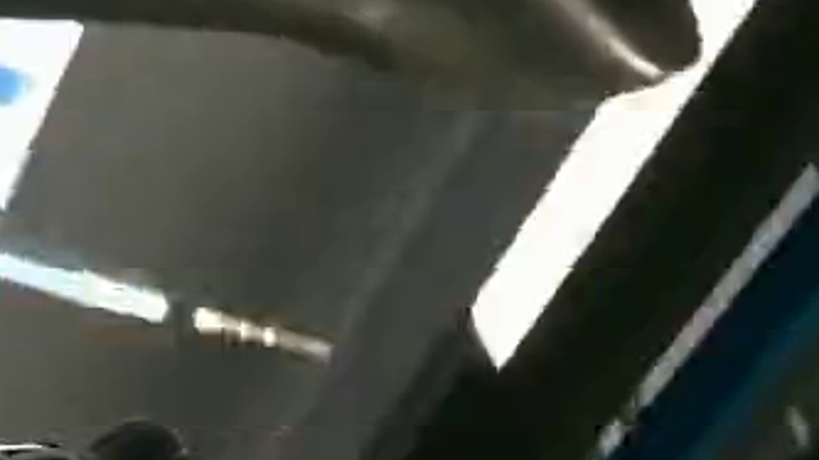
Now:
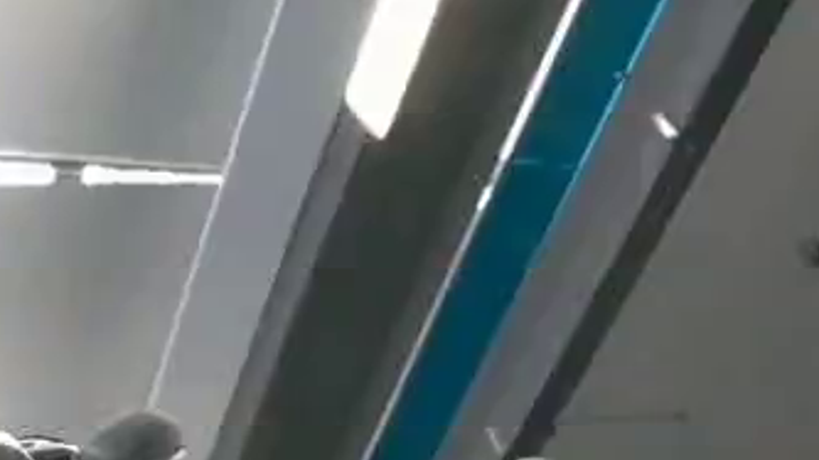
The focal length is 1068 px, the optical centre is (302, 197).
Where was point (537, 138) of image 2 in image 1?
[671, 395]
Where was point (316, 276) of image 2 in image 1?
out of view
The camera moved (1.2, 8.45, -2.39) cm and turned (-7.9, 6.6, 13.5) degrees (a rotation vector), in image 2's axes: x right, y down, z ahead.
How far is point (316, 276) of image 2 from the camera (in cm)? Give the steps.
In image 1: out of view, so can't triangulate
Estimated depth ≈ 273.0 cm
